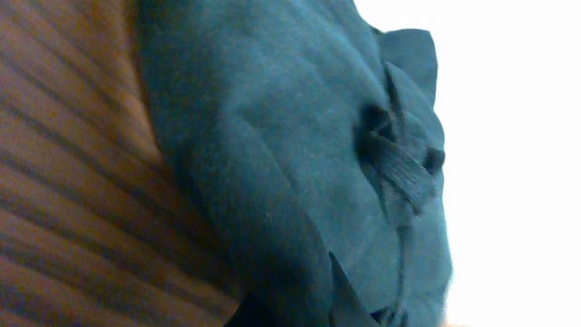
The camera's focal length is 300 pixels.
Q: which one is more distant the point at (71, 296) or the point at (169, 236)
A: The point at (169, 236) is more distant.
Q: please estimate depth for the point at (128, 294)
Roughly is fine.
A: About 92 mm from the camera.
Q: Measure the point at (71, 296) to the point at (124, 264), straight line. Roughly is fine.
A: I get 15 mm.
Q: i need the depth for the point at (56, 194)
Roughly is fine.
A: Estimated at 78 mm.
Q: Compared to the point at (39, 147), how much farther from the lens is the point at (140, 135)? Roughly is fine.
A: The point at (140, 135) sits 21 mm further back.
